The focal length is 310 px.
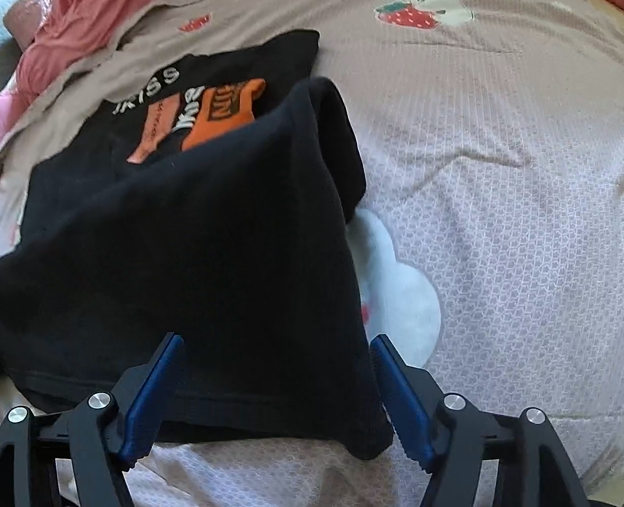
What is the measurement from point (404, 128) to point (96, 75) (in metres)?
0.544

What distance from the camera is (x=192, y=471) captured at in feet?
0.413

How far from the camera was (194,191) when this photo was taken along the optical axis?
0.421 ft

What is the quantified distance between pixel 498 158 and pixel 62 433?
0.218m

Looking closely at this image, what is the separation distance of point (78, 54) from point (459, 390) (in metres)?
0.752

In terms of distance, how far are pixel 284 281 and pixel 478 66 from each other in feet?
0.687

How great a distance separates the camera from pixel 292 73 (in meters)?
0.205

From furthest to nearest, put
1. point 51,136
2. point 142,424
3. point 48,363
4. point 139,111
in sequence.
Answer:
point 51,136, point 139,111, point 48,363, point 142,424

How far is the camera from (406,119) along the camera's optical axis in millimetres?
171

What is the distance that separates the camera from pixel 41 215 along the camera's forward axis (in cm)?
22.6

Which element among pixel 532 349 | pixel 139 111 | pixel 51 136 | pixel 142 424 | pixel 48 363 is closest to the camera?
pixel 142 424

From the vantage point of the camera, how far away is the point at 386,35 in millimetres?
209

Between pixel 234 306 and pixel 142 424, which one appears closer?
pixel 142 424

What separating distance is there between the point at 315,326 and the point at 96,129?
34.5 cm

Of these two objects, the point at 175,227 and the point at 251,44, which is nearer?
the point at 175,227

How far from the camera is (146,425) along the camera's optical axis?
6.6cm

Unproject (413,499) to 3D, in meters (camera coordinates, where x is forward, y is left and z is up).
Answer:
(0.100, -0.050, -0.108)

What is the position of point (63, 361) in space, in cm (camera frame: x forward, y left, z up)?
(16.3, 18.2, -8.1)

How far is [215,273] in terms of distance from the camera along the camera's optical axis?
0.132 metres

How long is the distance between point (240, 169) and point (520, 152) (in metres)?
0.154

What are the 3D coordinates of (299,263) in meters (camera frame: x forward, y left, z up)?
(0.115, 0.004, -0.004)

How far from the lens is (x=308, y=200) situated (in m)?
0.109

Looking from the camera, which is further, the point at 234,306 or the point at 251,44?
the point at 251,44
